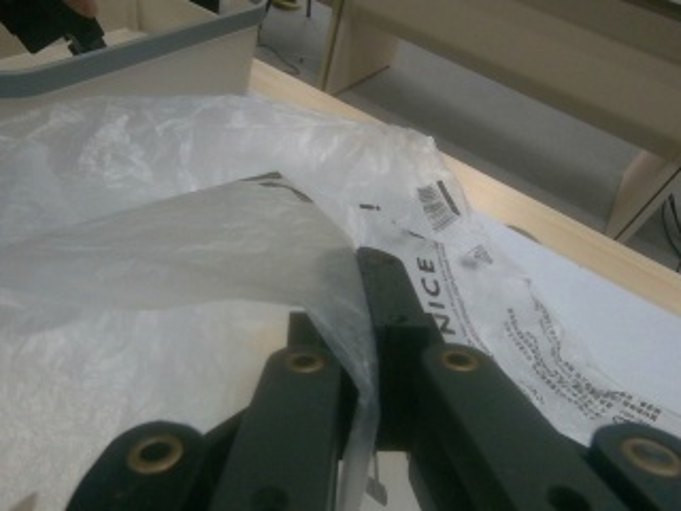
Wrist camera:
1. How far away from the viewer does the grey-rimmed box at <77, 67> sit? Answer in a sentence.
The z-distance from the camera to the grey-rimmed box at <77, 67> is 268mm.
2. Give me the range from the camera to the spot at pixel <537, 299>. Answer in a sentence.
The distance between the lens and the spot at pixel <537, 299> is 303mm.
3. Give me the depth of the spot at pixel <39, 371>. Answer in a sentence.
The spot at pixel <39, 371> has a depth from the camera of 213mm.
